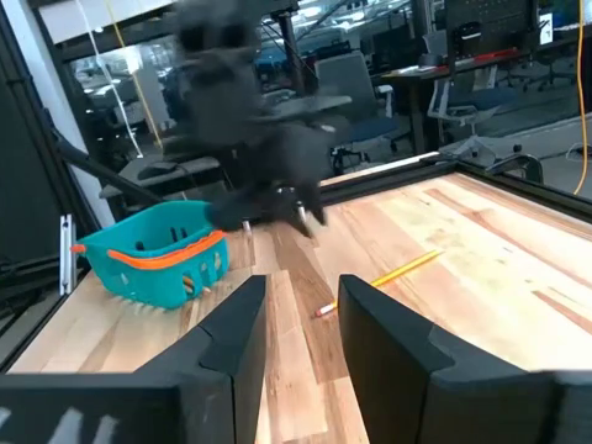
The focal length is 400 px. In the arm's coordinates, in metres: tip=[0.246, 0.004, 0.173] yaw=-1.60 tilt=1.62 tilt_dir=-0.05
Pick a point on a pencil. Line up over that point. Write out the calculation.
Pencil: at (397, 271)
Spot straight below the gripper: below the image
Gap right in the image ≈ 0.106 m
Gap up in the image ≈ 0.336 m
Image right, in the arm's axes = (cos(yaw), sin(yaw)) = (cos(-1.60), sin(-1.60)) = (-0.029, -1.000)
Image up, in the arm's axes = (-sin(yaw), cos(yaw)) = (1.000, -0.029)
Move = gap right × image right + gap up × image up = 0.106 × (-0.029, -1.000) + 0.336 × (1.000, -0.029) = (0.333, -0.116) m
Goal = tip + move = (0.246, 0.004) + (0.333, -0.116) = (0.579, -0.112) m
Distance to move = √(0.333² + (-0.116)²) = 0.353 m
Lined up to begin with (within 0.02 m)? 0.353 ≥ 0.02, so no
